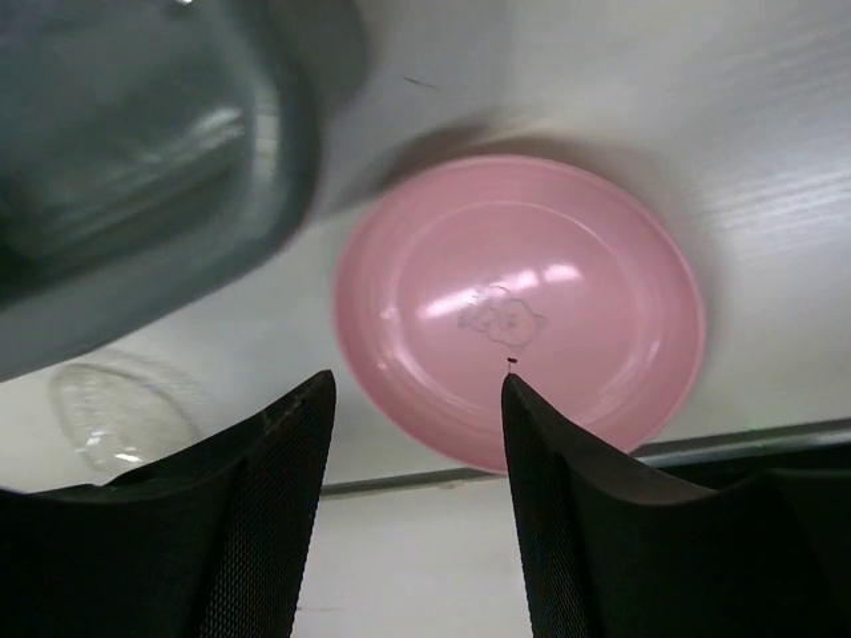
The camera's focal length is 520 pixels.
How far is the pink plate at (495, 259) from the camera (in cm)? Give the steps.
Real size ≈ 19.6 cm
Edges: (340, 338), (694, 282)
Size in pixels = √((694 − 340)² + (338 − 282)²) = 358 px
Distance from the camera = focal length × real size / size in pixels = 520 × 19.6 / 358 = 28.5 cm
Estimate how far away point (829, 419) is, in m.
0.281
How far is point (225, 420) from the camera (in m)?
0.420
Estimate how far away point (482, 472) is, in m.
0.368
